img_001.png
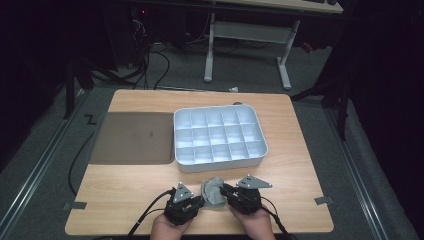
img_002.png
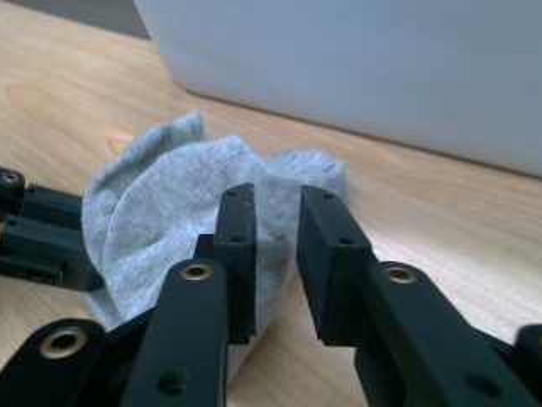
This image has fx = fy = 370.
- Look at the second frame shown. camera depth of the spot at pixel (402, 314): 6.0 centimetres
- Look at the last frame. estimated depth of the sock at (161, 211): 10.3 centimetres
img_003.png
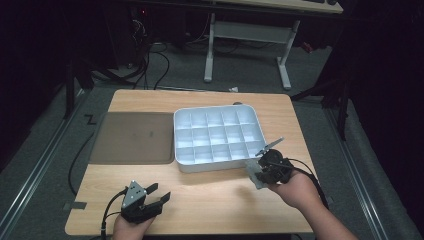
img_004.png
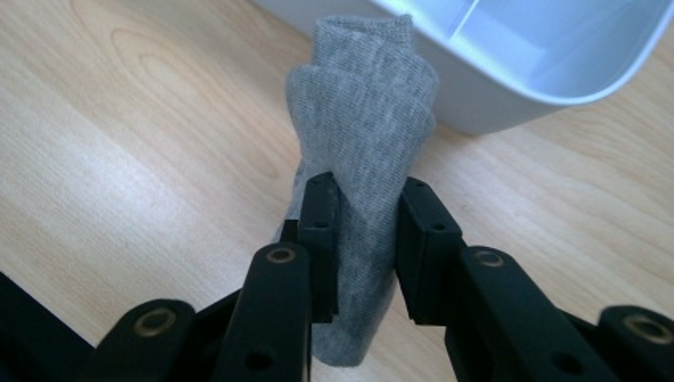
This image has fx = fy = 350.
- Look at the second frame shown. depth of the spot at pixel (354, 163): 16.7 centimetres
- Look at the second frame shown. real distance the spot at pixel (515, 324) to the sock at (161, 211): 11.4 centimetres
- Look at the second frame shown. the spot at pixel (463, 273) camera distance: 13.1 centimetres
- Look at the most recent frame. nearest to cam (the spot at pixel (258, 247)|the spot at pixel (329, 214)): The spot at pixel (329, 214)
